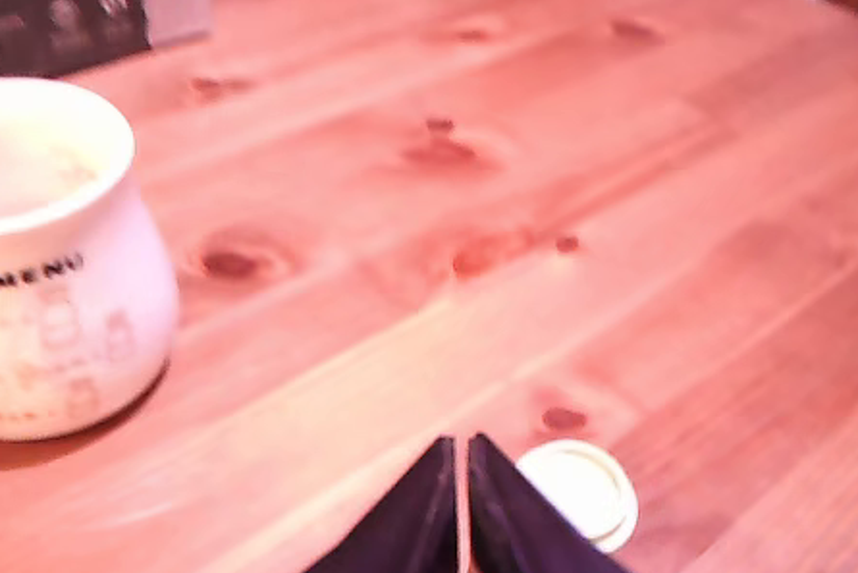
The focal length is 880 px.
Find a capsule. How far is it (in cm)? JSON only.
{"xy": [583, 491], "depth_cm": 24.9}
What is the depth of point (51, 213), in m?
0.246
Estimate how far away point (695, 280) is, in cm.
38.3
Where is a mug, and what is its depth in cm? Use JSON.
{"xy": [4, 253], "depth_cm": 24.1}
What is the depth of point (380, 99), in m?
0.479
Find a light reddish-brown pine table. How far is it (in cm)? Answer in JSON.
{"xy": [727, 226], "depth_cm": 41.6}
